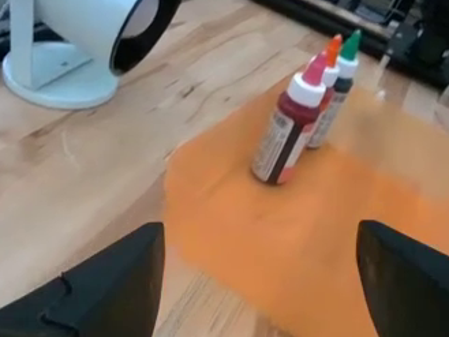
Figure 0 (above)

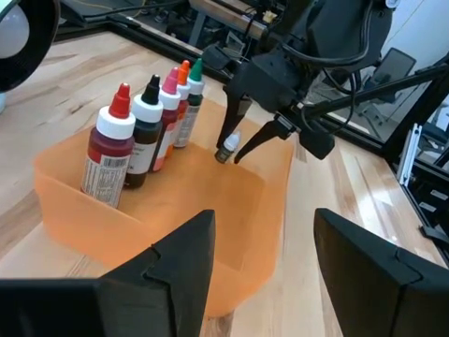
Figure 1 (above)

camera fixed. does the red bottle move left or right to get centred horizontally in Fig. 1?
right
